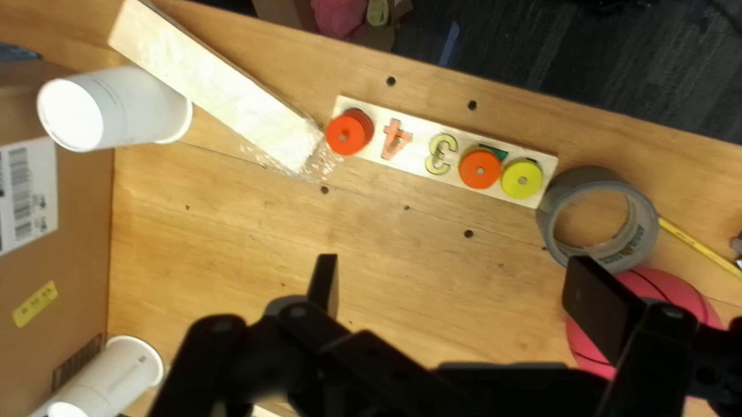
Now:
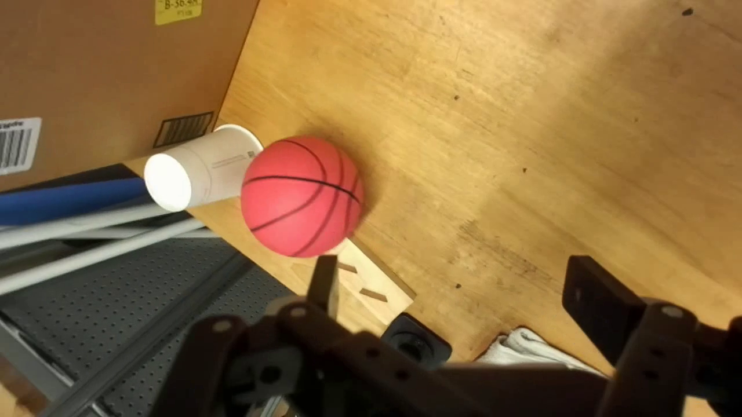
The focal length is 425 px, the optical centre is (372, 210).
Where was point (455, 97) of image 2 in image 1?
[282, 284]
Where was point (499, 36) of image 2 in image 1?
[295, 240]
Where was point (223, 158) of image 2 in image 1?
[116, 382]
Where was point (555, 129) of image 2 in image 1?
[359, 292]
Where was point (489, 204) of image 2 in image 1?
hidden
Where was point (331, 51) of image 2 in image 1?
[179, 270]
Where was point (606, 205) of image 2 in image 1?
[414, 333]
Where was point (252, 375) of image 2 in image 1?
on the gripper
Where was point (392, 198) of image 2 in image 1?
hidden
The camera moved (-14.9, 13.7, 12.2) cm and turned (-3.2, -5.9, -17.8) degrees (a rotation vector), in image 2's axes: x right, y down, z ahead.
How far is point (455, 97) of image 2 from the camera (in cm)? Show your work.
Same point in image 1: (282, 284)
Lens distortion: small
Without the rotation = (282, 284) rotated by (3.2, 5.9, 17.8) degrees = (313, 235)
Shift in x = 313 − 455 = -142 px
Pixels from centre = 313 − 372 = -59 px
Depth = (focal length × move right − pixels from centre × move ahead) / shift = (425 × (-14.9) − (-59) × 12.2) / (-142) = (-6332.5 − (-719.8)) / (-142) = -5612.7 / (-142) = 39.5 cm
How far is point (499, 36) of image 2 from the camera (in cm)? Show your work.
Same point in image 1: (295, 240)
Lens distortion: small
Without the rotation = (295, 240) rotated by (3.2, 5.9, 17.8) degrees = (337, 198)
Shift in x = 337 − 499 = -162 px
Pixels from centre = 337 − 372 = -35 px
Depth = (focal length × move right − pixels from centre × move ahead) / shift = (425 × (-14.9) − (-35) × 12.2) / (-162) = (-6332.5 − (-427)) / (-162) = -5905.5 / (-162) = 36.5 cm
